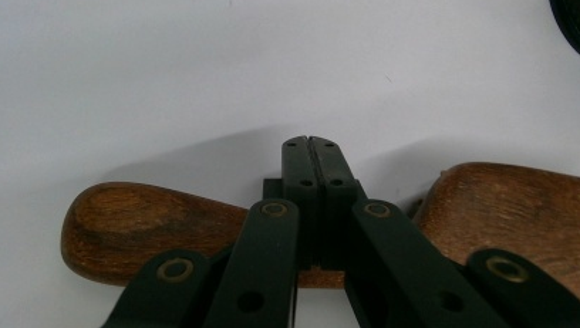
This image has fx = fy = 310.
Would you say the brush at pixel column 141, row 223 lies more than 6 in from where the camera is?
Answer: Nope.
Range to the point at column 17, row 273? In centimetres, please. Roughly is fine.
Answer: 9 cm.
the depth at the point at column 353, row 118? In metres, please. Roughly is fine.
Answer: 0.13 m.
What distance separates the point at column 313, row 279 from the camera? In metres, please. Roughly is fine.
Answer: 0.10 m.
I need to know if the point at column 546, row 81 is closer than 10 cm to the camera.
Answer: Nope.
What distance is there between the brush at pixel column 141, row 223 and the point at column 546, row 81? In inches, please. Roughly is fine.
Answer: 8 in.
